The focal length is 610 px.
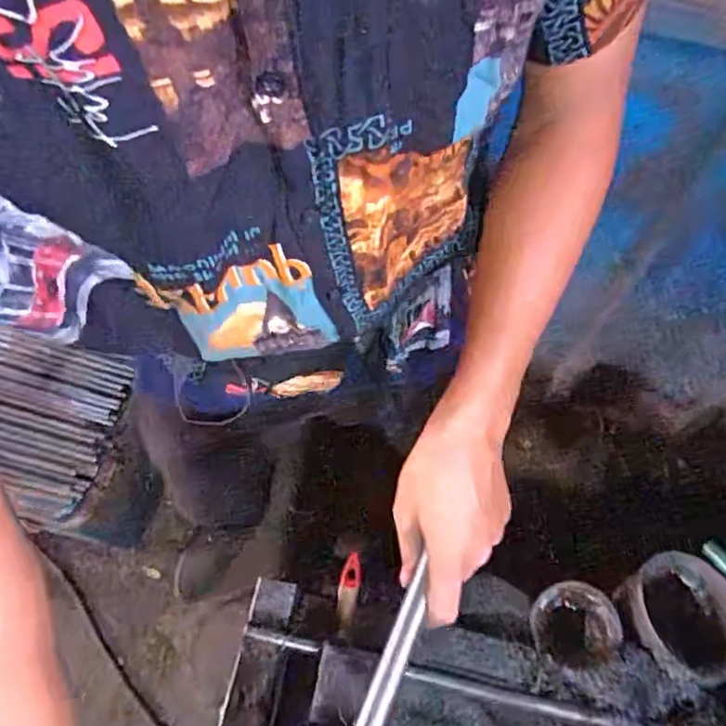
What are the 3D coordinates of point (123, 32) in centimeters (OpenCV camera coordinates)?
(-7.8, -10.9, 20.0)

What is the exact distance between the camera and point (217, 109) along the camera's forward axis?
0.242 m

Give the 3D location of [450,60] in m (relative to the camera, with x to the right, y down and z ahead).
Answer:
(0.038, -0.130, 0.262)

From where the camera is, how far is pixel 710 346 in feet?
3.269

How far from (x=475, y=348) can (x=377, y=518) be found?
1.027ft

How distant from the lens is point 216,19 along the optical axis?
0.208 m

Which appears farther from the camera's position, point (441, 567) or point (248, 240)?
point (441, 567)

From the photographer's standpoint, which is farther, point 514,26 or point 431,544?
point 431,544

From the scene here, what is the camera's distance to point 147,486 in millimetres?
1285

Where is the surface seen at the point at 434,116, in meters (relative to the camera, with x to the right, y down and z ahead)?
(0.034, -0.118, 0.292)

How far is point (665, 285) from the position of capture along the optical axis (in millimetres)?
996

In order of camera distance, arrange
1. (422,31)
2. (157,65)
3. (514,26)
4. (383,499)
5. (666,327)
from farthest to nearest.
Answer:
1. (666,327)
2. (383,499)
3. (514,26)
4. (422,31)
5. (157,65)

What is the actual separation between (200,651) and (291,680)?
764 millimetres

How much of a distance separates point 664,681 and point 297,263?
0.537 m

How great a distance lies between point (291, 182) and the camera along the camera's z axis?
297 millimetres

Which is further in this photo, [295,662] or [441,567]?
[295,662]

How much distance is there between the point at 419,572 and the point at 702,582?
42.3 centimetres

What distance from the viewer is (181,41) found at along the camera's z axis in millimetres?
210

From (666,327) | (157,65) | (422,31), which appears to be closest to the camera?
(157,65)

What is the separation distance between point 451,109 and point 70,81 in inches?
6.70

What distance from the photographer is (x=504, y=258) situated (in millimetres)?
410

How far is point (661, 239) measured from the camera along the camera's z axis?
0.967 metres

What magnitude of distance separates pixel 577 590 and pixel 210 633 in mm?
854
